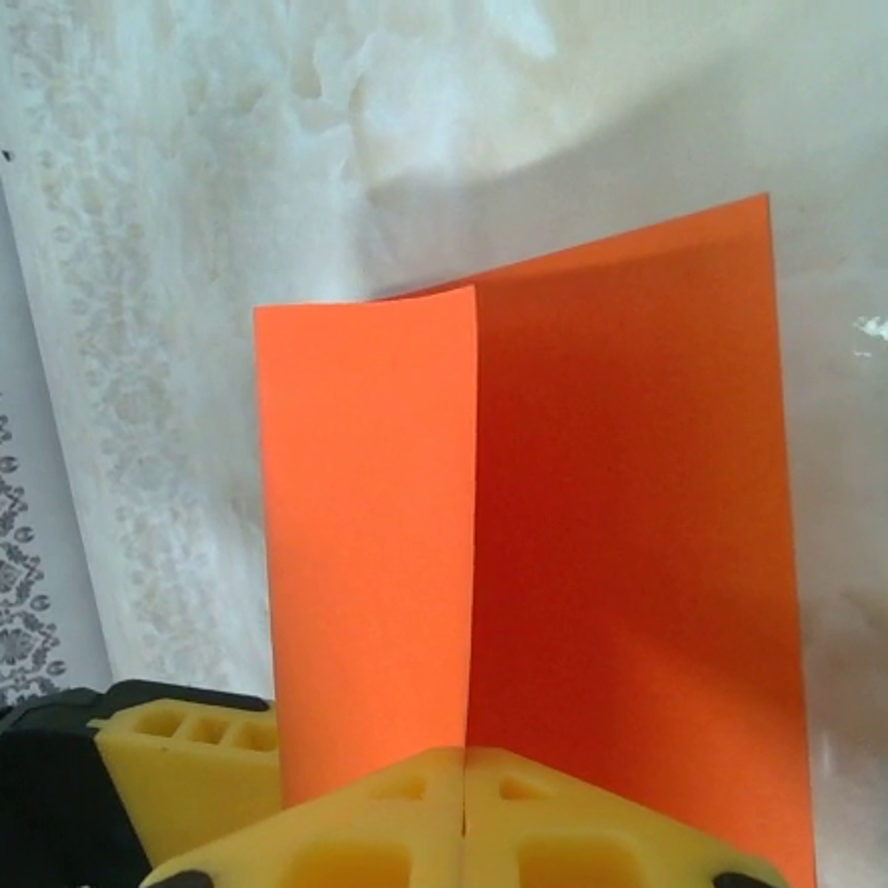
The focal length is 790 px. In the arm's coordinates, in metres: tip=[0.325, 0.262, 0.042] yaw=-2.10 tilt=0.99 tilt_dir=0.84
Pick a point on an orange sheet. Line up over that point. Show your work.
Orange sheet: at (626, 650)
Going straight down, the gripper lands at: (654, 706)
Offset right in the picture ≈ -0.006 m
Offset up in the picture ≈ 0.006 m
Picture right, in the arm's axes = (cos(yaw), sin(yaw)) = (cos(-2.10), sin(-2.10)) = (-0.505, -0.863)
Picture up, in the arm's axes = (-sin(yaw), cos(yaw)) = (0.863, -0.505)
Move = offset right * picture right + offset up * picture up = -0.006 * (-0.505, -0.863) + 0.006 * (0.863, -0.505) = (0.008, 0.002) m
Goal = tip + move = (0.325, 0.262) + (0.008, 0.002) = (0.333, 0.264) m
Distance to move = sqrt(0.008^2 + 0.002^2) = 0.008 m
Lined up to begin with (within 0.02 m)? 0.008 < 0.02, so yes
